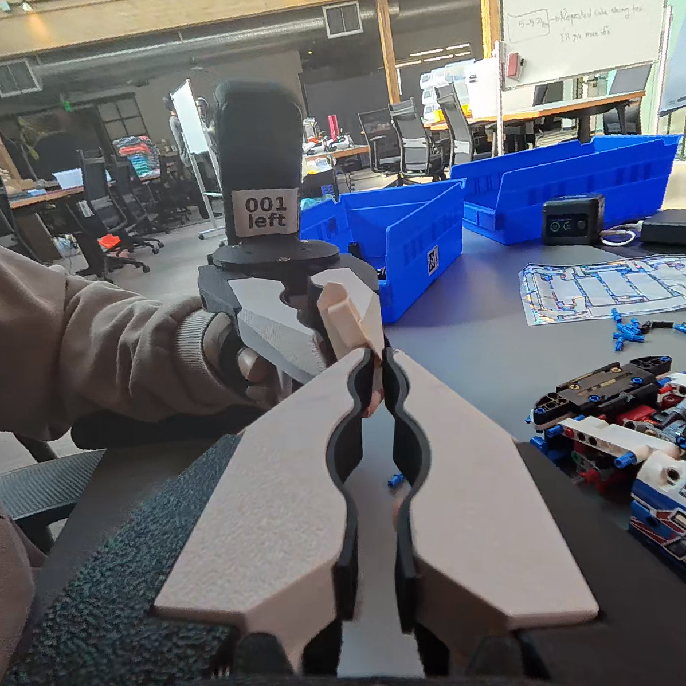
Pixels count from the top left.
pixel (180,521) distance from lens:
3.0in
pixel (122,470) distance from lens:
14.2in
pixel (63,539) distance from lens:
11.8in
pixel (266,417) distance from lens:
4.0in
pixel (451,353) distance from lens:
16.5in
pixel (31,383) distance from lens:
13.5in
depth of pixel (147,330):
12.9in
